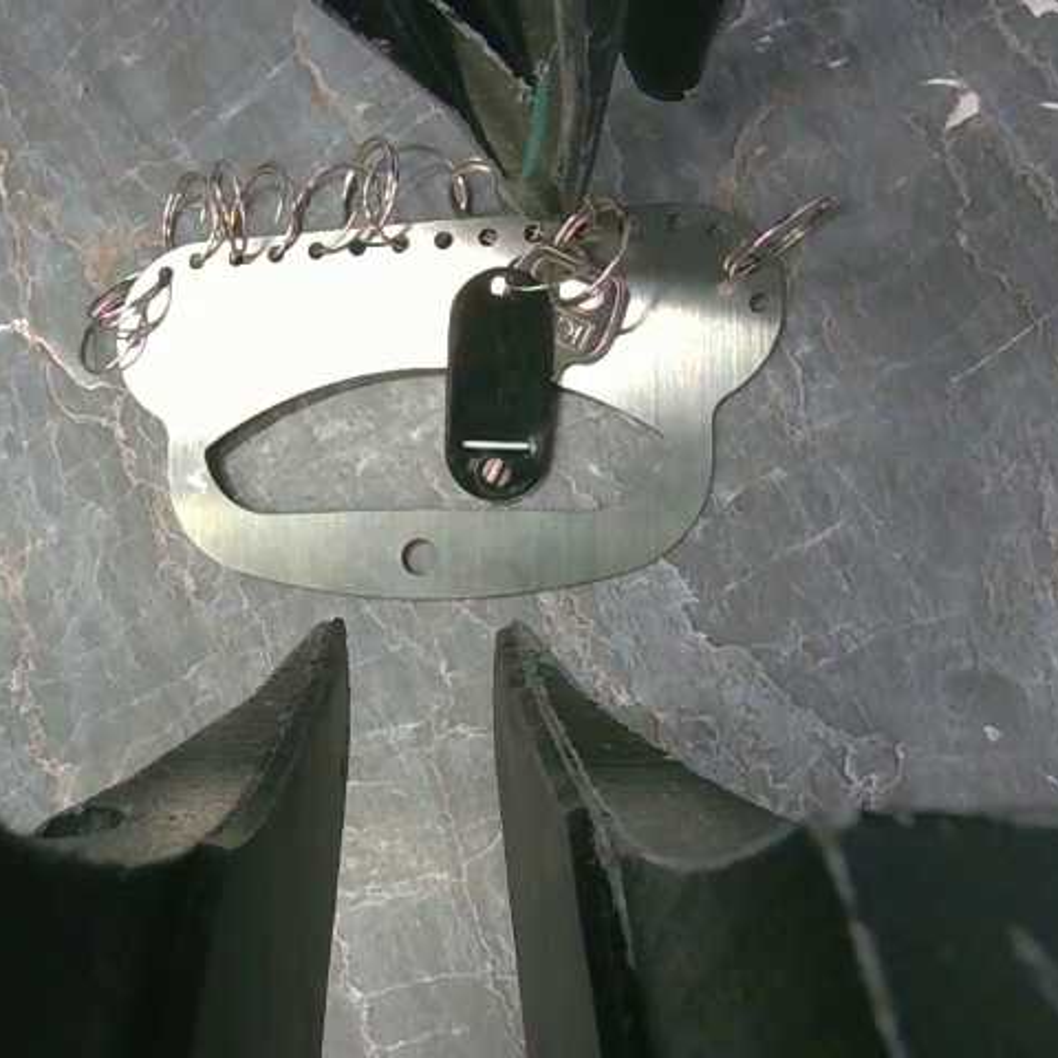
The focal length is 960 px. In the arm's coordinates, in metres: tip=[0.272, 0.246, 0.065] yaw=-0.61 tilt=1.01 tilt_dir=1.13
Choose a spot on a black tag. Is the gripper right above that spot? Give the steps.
Black tag: at (501, 329)
Spot straight below the gripper: (492, 636)
Gap right in the image ≈ 0.005 m
Gap up in the image ≈ 0.064 m
Image right, in the arm's axes = (cos(yaw), sin(yaw)) = (cos(-0.61), sin(-0.61)) = (0.820, -0.573)
Image up, in the arm's axes = (-sin(yaw), cos(yaw)) = (0.573, 0.820)
Move = gap right * image right + gap up * image up = 0.005 * (0.820, -0.573) + 0.064 * (0.573, 0.820) = (0.041, 0.050) m
New position = tip + move = (0.272, 0.246) + (0.041, 0.050) = (0.313, 0.296) m
Length of the move = sqrt(0.041^2 + 0.050^2) = 0.065 m
Lined up (within 0.02 m)? 0.065 >= 0.02, so no
